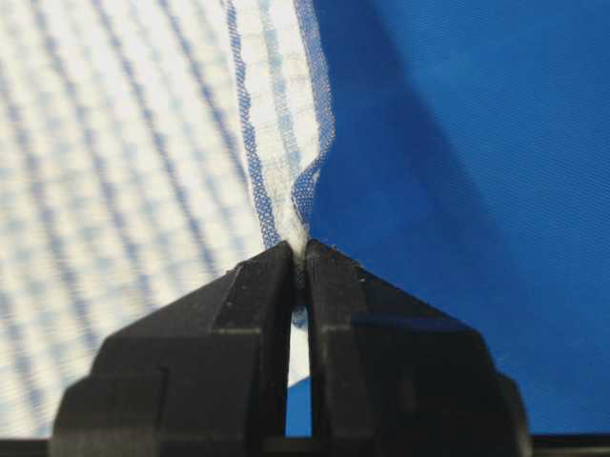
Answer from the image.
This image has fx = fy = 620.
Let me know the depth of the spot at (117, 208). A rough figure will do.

10 inches

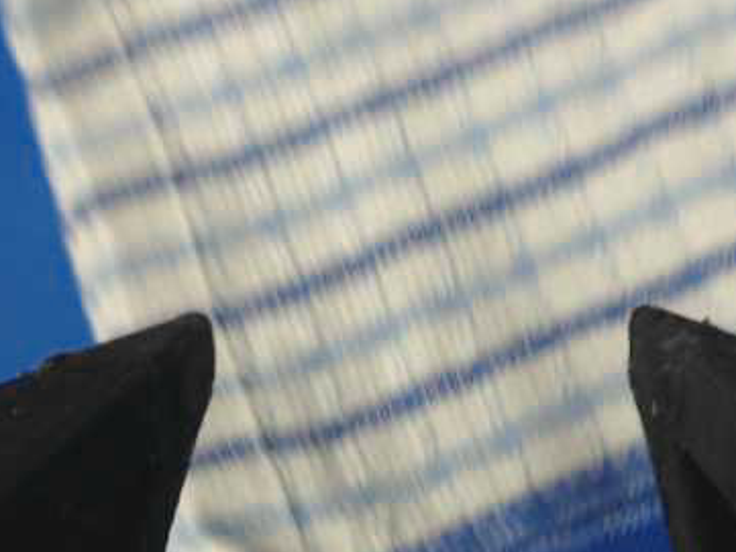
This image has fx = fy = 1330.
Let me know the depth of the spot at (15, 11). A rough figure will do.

11 inches

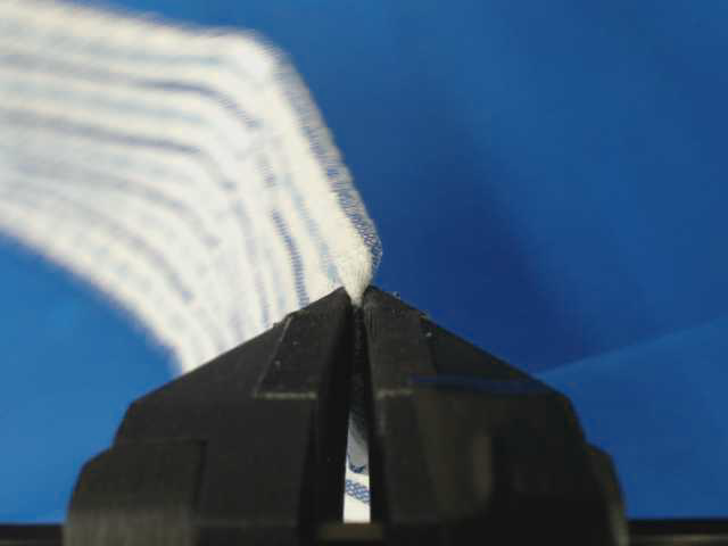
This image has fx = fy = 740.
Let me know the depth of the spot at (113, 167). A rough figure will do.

14 inches

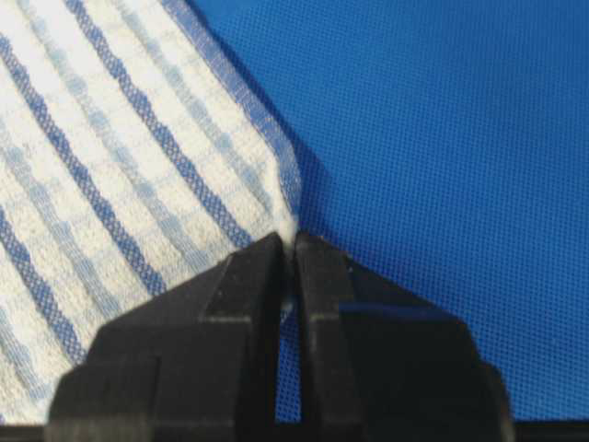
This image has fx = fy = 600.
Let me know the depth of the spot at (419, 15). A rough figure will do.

7 inches

